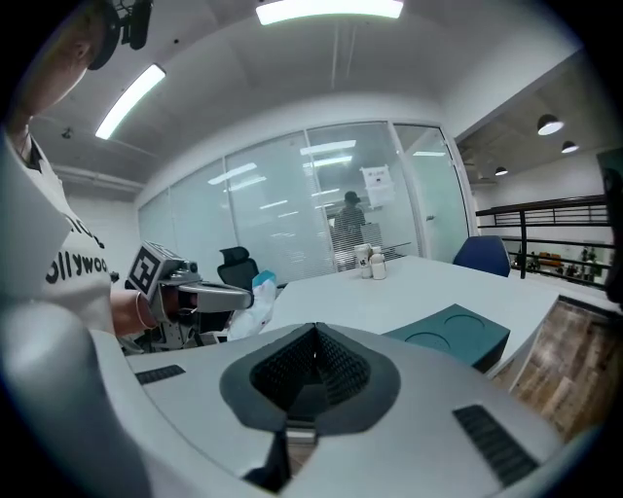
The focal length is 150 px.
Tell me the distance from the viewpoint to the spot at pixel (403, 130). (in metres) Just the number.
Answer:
1.45
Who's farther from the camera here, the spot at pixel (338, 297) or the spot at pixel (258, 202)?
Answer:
spot at pixel (258, 202)
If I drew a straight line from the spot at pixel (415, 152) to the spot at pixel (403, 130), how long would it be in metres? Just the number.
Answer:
0.34
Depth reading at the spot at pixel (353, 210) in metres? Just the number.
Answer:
1.55
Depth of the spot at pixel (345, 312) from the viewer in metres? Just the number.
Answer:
0.50
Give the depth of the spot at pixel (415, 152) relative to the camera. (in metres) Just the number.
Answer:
1.48
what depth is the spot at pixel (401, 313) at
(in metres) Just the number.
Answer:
0.40
